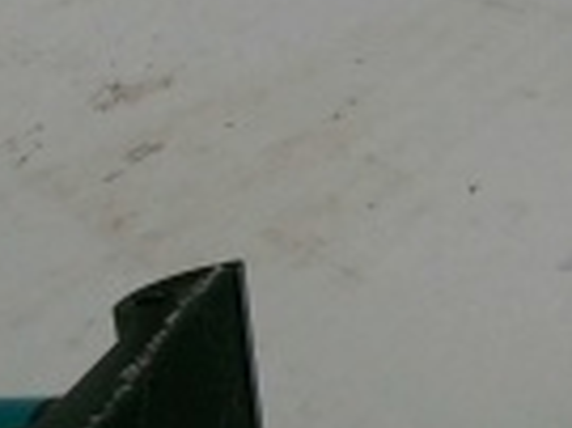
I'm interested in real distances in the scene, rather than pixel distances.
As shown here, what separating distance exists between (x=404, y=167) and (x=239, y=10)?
99 millimetres

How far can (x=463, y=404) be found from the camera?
0.498 feet

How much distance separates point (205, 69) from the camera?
260mm

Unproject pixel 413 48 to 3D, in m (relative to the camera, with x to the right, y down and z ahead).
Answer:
(0.034, -0.043, 0.244)

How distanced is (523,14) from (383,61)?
0.041 meters

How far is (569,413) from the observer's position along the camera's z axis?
144 mm

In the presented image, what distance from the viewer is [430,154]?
207 millimetres

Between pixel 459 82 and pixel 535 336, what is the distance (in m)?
0.088

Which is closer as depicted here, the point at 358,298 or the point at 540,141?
the point at 358,298

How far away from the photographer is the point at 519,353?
0.157 metres

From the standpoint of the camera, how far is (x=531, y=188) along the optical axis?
0.621ft

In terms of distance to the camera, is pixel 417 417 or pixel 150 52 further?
pixel 150 52

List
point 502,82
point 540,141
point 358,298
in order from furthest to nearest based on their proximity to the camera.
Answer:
1. point 502,82
2. point 540,141
3. point 358,298

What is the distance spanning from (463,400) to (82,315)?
0.266 ft

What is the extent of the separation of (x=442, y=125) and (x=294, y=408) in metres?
0.084

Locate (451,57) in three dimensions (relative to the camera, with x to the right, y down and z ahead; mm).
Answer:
(43, -40, 236)

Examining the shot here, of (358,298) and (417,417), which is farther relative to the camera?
(358,298)

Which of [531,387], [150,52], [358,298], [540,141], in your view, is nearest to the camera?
[531,387]

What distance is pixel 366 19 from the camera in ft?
0.858

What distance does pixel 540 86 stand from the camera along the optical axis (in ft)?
0.711

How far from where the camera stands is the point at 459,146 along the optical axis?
207 mm

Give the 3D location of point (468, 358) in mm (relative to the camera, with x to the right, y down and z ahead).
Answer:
(32, 25, 159)

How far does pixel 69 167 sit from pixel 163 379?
6.36 inches
